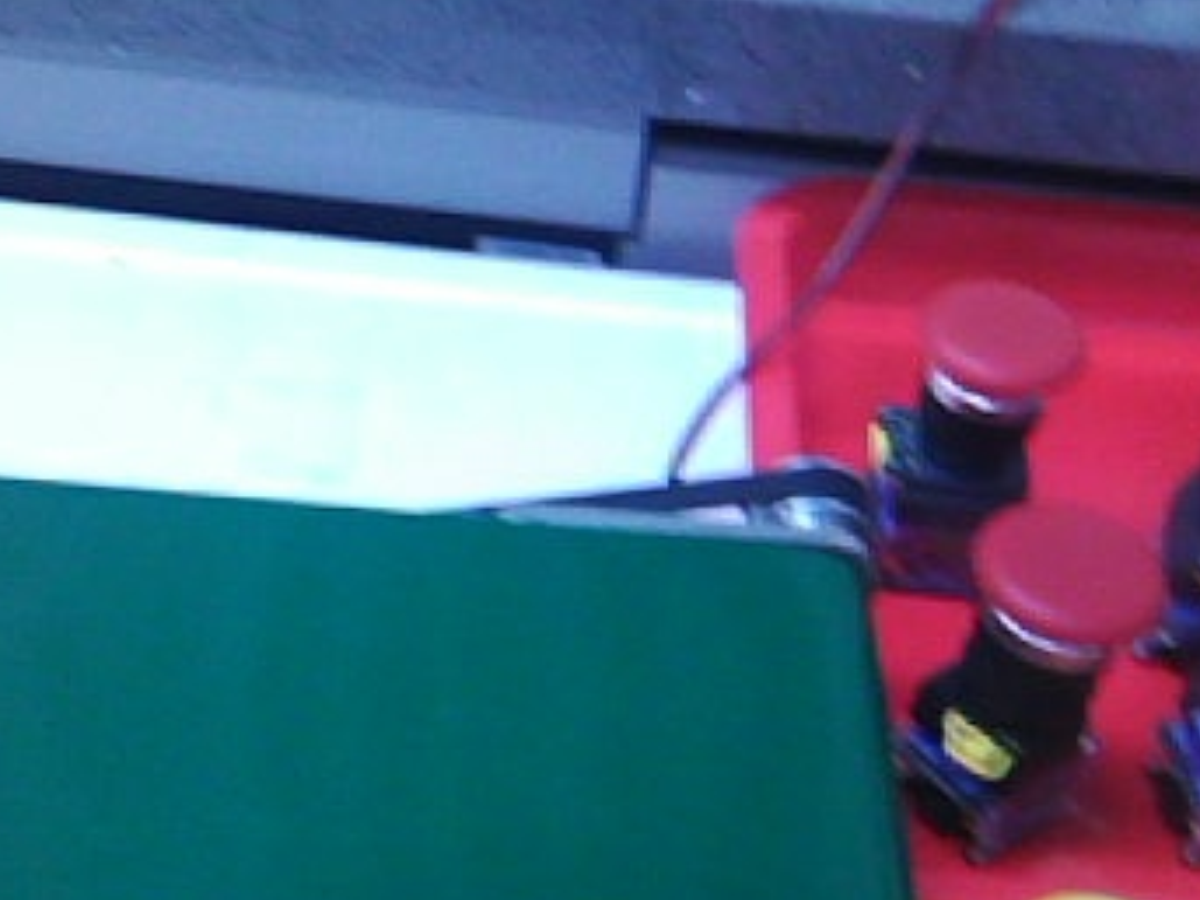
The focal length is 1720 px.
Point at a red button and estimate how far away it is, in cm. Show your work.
Pixel: (1065, 569)
Endpoints: (979, 544), (1158, 604)
Apparent size = sqrt((1158 - 979)^2 + (604 - 544)^2) = 189 px
Physical size ≈ 3.6 cm
Distance = focal length * physical size / apparent size = 1720 * 3.6 / 189 = 32.8 cm
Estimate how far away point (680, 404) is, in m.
0.493
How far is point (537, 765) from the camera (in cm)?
31.1
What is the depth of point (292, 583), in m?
0.335
